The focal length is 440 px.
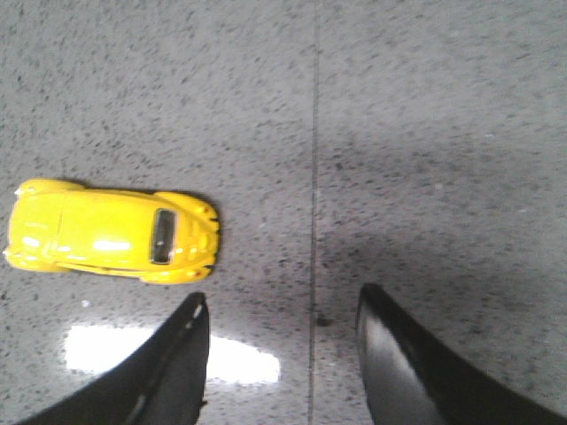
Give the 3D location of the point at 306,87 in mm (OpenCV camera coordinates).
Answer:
(14, -66, 250)

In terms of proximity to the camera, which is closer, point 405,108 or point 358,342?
point 358,342

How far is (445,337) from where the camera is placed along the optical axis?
225 millimetres

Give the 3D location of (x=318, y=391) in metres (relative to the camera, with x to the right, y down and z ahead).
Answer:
(0.019, 0.096, 0.223)

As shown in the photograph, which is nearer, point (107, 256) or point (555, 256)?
point (107, 256)

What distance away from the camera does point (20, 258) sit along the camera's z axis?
218mm

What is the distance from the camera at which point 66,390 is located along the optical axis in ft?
0.744

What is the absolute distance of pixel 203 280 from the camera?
235 millimetres

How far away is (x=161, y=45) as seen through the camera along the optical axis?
0.846 feet

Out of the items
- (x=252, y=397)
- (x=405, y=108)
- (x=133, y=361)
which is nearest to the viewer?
(x=133, y=361)

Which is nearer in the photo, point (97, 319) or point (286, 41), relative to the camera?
point (97, 319)

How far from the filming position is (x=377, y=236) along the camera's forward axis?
0.235m

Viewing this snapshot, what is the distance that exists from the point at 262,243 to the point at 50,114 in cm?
14.4

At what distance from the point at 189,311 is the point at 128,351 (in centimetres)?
15.2

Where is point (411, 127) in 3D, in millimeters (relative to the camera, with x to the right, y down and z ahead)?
(73, -42, 244)

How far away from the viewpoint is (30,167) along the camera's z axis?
0.815ft

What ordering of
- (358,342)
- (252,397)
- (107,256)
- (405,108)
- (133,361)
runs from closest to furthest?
1. (133,361)
2. (358,342)
3. (107,256)
4. (252,397)
5. (405,108)

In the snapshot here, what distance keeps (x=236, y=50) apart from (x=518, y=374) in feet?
0.754

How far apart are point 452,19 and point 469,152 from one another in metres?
0.080

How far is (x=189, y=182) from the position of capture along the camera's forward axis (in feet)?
0.799

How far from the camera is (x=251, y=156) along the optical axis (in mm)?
245

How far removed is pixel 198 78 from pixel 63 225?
10.9cm

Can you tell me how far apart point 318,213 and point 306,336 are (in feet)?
0.212
